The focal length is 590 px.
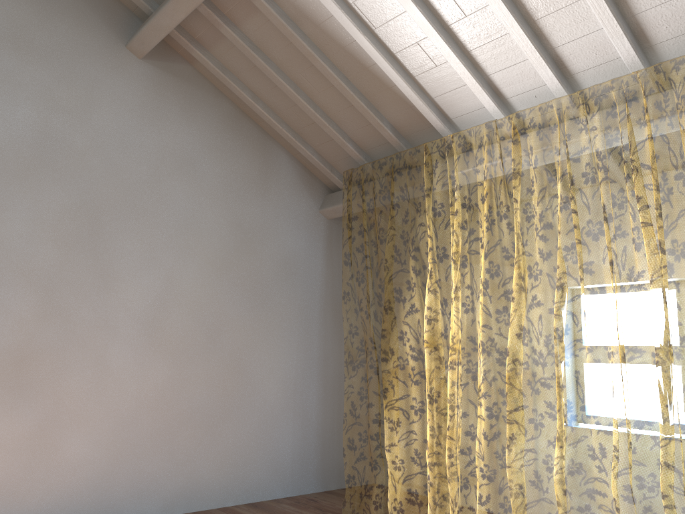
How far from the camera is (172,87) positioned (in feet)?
14.6

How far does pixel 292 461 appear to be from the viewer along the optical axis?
4753 mm

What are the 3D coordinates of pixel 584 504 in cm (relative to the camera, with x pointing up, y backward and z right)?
(-444, -1067, 436)

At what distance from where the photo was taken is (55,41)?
12.9 feet

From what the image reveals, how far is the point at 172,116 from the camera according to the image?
4415 millimetres

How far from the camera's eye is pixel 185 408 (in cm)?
422

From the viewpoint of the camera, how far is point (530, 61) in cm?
331

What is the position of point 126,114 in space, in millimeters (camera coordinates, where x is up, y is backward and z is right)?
(1003, -4186, -1522)

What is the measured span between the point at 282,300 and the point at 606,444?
824 cm

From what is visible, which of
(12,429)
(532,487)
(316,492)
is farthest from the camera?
(532,487)

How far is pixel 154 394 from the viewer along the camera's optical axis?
4.09 m

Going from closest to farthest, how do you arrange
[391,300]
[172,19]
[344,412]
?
[172,19] → [344,412] → [391,300]

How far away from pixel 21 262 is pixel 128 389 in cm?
106

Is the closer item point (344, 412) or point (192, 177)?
point (192, 177)

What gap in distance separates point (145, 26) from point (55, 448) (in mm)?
2771

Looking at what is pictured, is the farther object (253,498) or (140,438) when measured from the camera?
(253,498)

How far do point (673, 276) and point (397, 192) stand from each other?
636 centimetres

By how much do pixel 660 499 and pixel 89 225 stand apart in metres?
9.93

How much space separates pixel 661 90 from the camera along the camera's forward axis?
32.8 ft

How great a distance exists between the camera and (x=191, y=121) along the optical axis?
4.51m

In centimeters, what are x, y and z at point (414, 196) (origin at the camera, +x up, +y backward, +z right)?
(140, -1370, 166)

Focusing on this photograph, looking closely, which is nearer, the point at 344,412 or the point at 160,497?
the point at 160,497

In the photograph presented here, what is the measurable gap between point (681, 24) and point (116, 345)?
3755 mm
